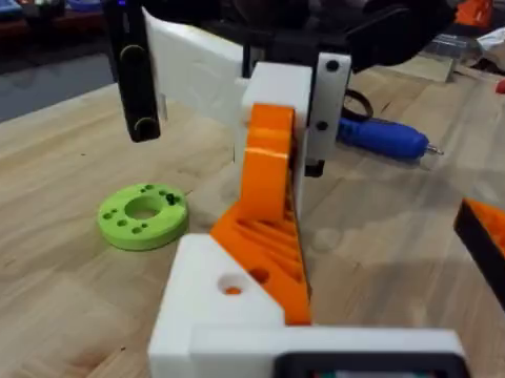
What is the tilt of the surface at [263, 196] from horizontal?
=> 79°
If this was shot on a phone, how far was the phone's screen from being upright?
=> 37°
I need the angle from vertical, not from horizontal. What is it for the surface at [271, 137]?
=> 78°
